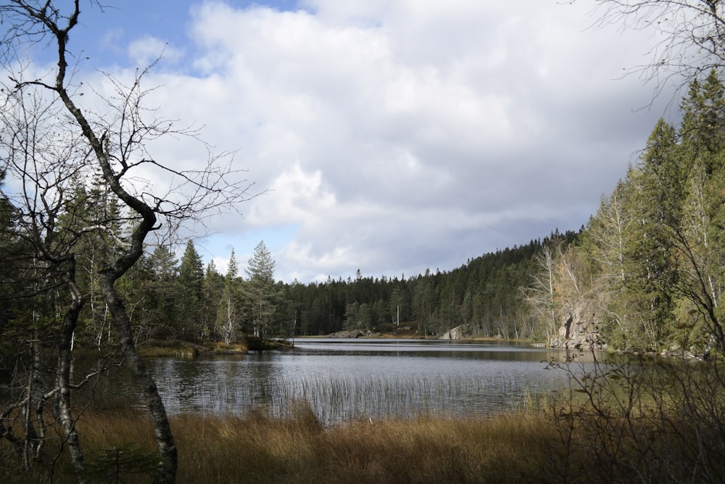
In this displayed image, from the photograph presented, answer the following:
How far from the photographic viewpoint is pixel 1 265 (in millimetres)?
5793

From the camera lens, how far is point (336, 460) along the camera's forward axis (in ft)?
26.0

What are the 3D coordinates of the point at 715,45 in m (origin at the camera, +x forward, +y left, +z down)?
(4.13, -3.05, -1.70)

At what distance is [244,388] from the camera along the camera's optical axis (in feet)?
69.7

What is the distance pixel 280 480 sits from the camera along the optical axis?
23.4ft

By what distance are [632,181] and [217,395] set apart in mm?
45572

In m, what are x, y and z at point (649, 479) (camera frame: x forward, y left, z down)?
(3.02, -1.82, 1.50)

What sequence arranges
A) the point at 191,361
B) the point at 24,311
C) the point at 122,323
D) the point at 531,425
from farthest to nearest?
the point at 191,361 > the point at 531,425 > the point at 24,311 > the point at 122,323

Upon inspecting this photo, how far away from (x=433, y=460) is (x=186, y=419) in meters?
7.45

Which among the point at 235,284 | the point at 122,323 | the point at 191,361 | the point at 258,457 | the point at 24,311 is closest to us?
the point at 122,323

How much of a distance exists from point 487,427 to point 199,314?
61.8 meters

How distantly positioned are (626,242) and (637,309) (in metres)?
6.30

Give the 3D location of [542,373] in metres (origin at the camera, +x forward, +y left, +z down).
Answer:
(27.64, -10.43, 7.60)

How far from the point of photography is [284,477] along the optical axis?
7.21 metres

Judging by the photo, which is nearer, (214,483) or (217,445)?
(214,483)

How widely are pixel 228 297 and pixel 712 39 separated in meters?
55.2

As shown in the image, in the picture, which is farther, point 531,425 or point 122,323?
point 531,425

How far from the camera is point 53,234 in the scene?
5.84m

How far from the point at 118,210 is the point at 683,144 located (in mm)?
6989

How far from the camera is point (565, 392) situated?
17.5 meters

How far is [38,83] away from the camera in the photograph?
5633mm

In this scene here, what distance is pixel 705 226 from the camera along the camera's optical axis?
26.8 metres
